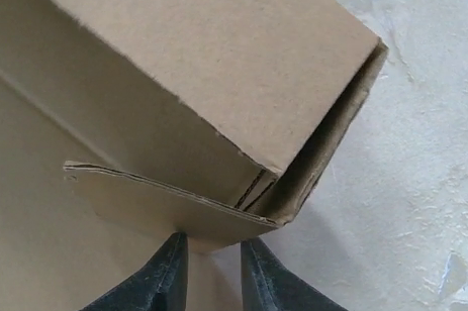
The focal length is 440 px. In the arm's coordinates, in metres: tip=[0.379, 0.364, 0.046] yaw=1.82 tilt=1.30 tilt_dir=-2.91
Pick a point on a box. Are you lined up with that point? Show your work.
Box: pixel (195, 65)
Spot straight below the gripper: (212, 240)
Error right in the picture ≈ -0.006 m
Error up in the picture ≈ 0.023 m
Picture right, in the arm's axes = (cos(yaw), sin(yaw)) = (cos(1.82), sin(1.82)) = (-0.247, 0.969)
Picture up, in the arm's axes = (-sin(yaw), cos(yaw)) = (-0.969, -0.247)
Move = error right · picture right + error up · picture up = -0.006 · (-0.247, 0.969) + 0.023 · (-0.969, -0.247) = (-0.021, -0.011) m
New position = tip + move = (0.379, 0.364) + (-0.021, -0.011) = (0.358, 0.353) m
Distance to move = √((-0.021)² + (-0.011)²) = 0.024 m
Lined up (within 0.02 m)? 0.024 ≥ 0.02, so no
